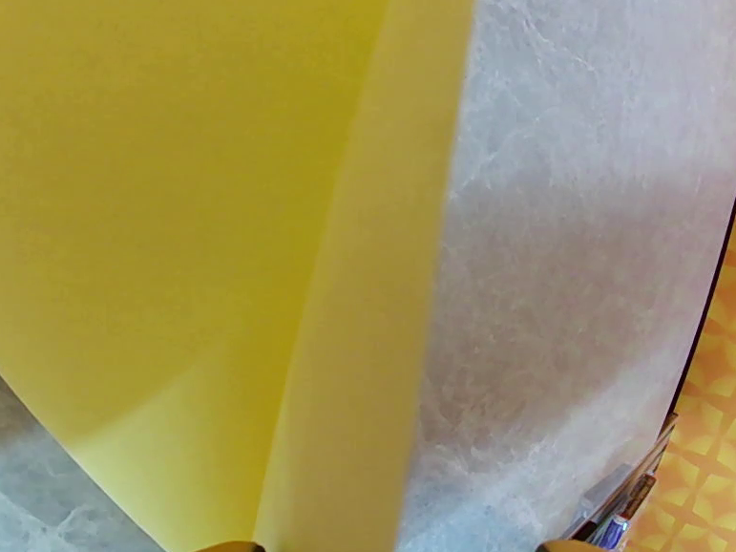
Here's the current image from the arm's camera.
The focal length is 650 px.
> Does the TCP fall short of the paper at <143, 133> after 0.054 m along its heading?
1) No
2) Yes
1
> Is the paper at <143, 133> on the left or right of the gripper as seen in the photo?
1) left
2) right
1
